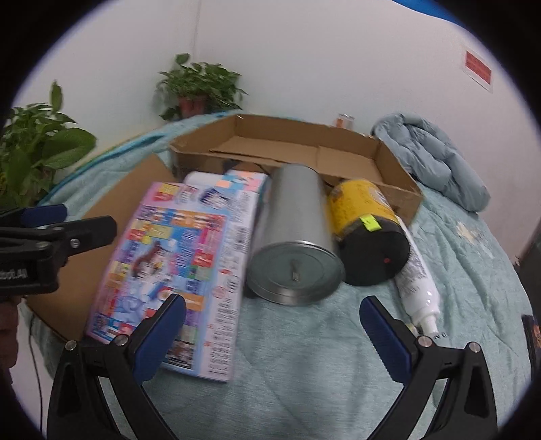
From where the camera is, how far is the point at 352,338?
17.3cm

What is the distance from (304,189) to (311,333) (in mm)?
145

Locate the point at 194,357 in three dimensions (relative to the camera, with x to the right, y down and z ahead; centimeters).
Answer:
(-5.4, 8.7, 12.1)

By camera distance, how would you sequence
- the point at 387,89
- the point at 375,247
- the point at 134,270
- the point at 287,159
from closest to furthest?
the point at 134,270
the point at 375,247
the point at 287,159
the point at 387,89

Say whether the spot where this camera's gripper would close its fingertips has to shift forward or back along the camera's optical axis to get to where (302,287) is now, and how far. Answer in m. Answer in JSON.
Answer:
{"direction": "forward", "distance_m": 0.059}

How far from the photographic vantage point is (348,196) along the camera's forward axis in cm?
21.9

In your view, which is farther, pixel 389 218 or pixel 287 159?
pixel 287 159

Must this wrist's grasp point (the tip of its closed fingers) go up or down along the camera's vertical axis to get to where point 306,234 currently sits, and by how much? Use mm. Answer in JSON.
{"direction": "up", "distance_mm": 36}

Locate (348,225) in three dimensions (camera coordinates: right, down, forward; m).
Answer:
(0.072, -0.007, 0.187)

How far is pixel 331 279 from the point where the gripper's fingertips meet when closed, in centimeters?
6.9

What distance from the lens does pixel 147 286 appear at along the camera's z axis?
0.143 m

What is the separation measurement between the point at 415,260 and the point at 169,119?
1270 mm

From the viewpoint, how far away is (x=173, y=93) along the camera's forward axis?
2.886 feet

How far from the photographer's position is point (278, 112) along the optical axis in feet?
3.280

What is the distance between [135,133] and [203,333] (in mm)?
1057

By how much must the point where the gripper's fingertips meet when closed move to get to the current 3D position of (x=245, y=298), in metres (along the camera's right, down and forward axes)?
(-0.027, 0.030, 0.075)

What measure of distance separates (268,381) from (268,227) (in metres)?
0.131

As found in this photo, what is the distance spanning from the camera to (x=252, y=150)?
1.747ft

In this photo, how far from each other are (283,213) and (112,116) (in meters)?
0.951

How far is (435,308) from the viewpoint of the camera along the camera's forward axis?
161 millimetres

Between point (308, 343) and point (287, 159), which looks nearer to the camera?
point (308, 343)

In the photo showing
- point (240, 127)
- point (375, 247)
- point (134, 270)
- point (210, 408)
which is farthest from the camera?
point (240, 127)

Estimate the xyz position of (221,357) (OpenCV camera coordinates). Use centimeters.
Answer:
(-3.5, 8.8, 12.5)

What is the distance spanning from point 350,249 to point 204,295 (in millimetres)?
131

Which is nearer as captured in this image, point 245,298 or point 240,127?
point 245,298

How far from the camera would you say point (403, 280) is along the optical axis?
204 mm

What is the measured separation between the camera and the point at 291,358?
6.24 inches
